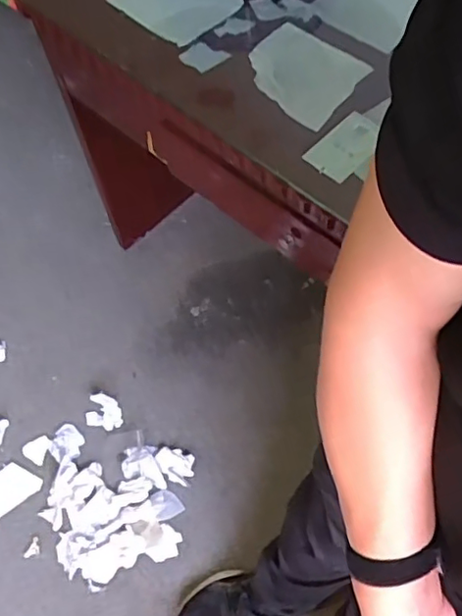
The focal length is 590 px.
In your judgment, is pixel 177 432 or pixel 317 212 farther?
pixel 177 432

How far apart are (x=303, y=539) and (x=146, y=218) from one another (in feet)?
3.55

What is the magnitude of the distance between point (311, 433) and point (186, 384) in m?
0.33

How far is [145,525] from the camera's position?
1.30 meters

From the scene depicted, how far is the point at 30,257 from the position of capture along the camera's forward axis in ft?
5.43

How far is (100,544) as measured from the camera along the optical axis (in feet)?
4.22

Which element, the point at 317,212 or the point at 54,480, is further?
the point at 54,480

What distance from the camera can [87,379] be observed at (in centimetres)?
148.3

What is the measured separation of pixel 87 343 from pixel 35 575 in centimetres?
52.9

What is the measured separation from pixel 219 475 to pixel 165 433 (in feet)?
0.54

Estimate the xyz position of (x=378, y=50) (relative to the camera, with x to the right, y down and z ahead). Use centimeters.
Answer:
(23.7, -41.5, 91.9)

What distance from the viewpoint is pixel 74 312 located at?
62.29 inches

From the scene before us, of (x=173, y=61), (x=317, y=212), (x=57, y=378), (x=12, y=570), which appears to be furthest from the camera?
(x=57, y=378)

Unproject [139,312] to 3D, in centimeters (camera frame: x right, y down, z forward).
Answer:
(-23.8, 1.0, 159.3)

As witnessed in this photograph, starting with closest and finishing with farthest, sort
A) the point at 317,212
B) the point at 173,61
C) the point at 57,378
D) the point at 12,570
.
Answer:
the point at 317,212, the point at 173,61, the point at 12,570, the point at 57,378

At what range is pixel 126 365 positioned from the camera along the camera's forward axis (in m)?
1.51

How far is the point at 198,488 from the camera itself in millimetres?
1333

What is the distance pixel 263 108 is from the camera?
32.69 inches

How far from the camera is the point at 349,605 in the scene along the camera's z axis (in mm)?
1061

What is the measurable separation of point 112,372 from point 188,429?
246mm

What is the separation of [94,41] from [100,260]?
759mm

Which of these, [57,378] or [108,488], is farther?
[57,378]

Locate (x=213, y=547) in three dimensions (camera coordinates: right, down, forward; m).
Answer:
(-0.035, 0.510, 1.283)
